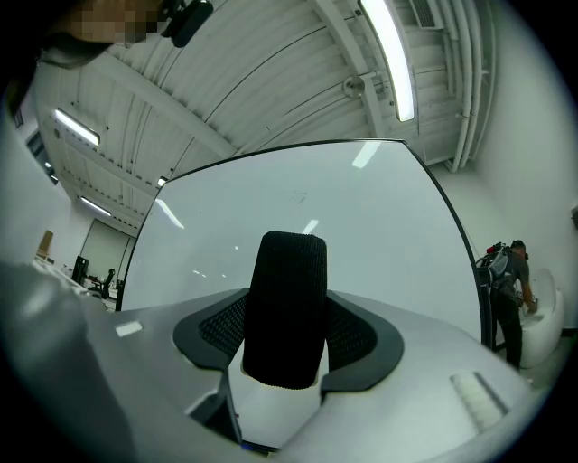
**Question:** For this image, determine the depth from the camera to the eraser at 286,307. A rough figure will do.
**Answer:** 78mm

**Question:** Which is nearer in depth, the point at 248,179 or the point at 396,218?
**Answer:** The point at 396,218

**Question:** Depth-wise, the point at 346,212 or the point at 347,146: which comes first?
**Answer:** The point at 346,212

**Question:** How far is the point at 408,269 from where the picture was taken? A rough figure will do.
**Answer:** 212mm

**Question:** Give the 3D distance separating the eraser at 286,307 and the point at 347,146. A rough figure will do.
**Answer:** 477mm

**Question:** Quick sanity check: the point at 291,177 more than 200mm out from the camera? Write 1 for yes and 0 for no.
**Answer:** 1

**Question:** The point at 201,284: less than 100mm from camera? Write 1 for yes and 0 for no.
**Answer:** 0

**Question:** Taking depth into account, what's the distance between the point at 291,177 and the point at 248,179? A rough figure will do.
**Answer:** 135mm

